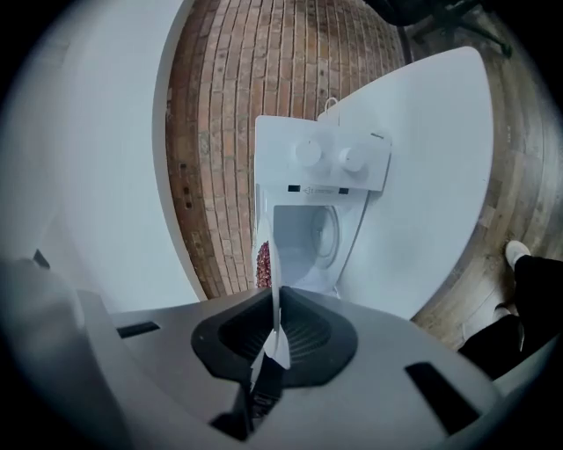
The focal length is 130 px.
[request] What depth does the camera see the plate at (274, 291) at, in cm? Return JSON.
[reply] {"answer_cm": 9.6}
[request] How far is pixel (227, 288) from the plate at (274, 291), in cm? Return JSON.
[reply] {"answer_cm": 99.4}
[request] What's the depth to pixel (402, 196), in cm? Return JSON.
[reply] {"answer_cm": 18.6}
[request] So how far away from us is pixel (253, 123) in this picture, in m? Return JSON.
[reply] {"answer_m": 0.480}
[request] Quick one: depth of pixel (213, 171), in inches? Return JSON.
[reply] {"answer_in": 21.5}
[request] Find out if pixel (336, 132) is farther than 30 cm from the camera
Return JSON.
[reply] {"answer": false}
